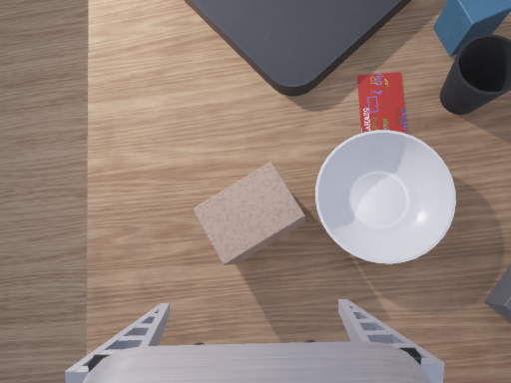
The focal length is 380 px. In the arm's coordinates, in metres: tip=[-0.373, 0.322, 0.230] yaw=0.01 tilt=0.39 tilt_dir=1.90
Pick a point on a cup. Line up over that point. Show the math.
Cup: pixel (480, 72)
Going straight down, the gripper lands at: (284, 280)
Offset right in the image ≈ 0.234 m
Offset up in the image ≈ 0.231 m
Image right, in the arm's axes = (cos(yaw), sin(yaw)) = (cos(0.01), sin(0.01)) = (1.000, 0.010)
Image up, in the arm's axes = (-sin(yaw), cos(yaw)) = (-0.010, 1.000)
Move = offset right · image right + offset up · image up = 0.234 · (1.000, 0.010) + 0.231 · (-0.010, 1.000) = (0.232, 0.233) m
New position = tip + move = (-0.373, 0.322) + (0.232, 0.233) = (-0.141, 0.555) m
Length of the move = √(0.232² + 0.233²) = 0.329 m
Already lined up (within 0.02 m)? 0.329 ≥ 0.02, so no
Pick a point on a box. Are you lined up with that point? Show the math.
Box: pixel (250, 214)
Going straight down, the gripper lands at: (284, 280)
Offset right in the image ≈ -0.029 m
Offset up in the image ≈ 0.069 m
Image right, in the arm's axes = (cos(yaw), sin(yaw)) = (cos(0.01), sin(0.01)) = (1.000, 0.010)
Image up, in the arm's axes = (-sin(yaw), cos(yaw)) = (-0.010, 1.000)
Move = offset right · image right + offset up · image up = -0.029 · (1.000, 0.010) + 0.069 · (-0.010, 1.000) = (-0.030, 0.069) m
New position = tip + move = (-0.373, 0.322) + (-0.030, 0.069) = (-0.403, 0.391) m
Length of the move = √((-0.030)² + 0.069²) = 0.075 m
Lined up (within 0.02 m)? 0.075 ≥ 0.02, so no
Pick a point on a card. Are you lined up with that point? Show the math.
Card: pixel (381, 102)
Going straight down, the gripper lands at: (284, 280)
Offset right in the image ≈ 0.128 m
Offset up in the image ≈ 0.213 m
Image right, in the arm's axes = (cos(yaw), sin(yaw)) = (cos(0.01), sin(0.01)) = (1.000, 0.010)
Image up, in the arm's axes = (-sin(yaw), cos(yaw)) = (-0.010, 1.000)
Move = offset right · image right + offset up · image up = 0.128 · (1.000, 0.010) + 0.213 · (-0.010, 1.000) = (0.126, 0.214) m
New position = tip + move = (-0.373, 0.322) + (0.126, 0.214) = (-0.247, 0.536) m
Length of the move = √(0.126² + 0.214²) = 0.248 m
Lined up (within 0.02 m)? 0.248 ≥ 0.02, so no
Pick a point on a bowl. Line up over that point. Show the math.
Bowl: pixel (385, 196)
Going straight down, the gripper lands at: (284, 280)
Offset right in the image ≈ 0.122 m
Offset up in the image ≈ 0.094 m
Image right, in the arm's axes = (cos(yaw), sin(yaw)) = (cos(0.01), sin(0.01)) = (1.000, 0.010)
Image up, in the arm's axes = (-sin(yaw), cos(yaw)) = (-0.010, 1.000)
Move = offset right · image right + offset up · image up = 0.122 · (1.000, 0.010) + 0.094 · (-0.010, 1.000) = (0.121, 0.095) m
New position = tip + move = (-0.373, 0.322) + (0.121, 0.095) = (-0.252, 0.417) m
Length of the move = √(0.121² + 0.095²) = 0.154 m
Already lined up (within 0.02 m)? 0.154 ≥ 0.02, so no
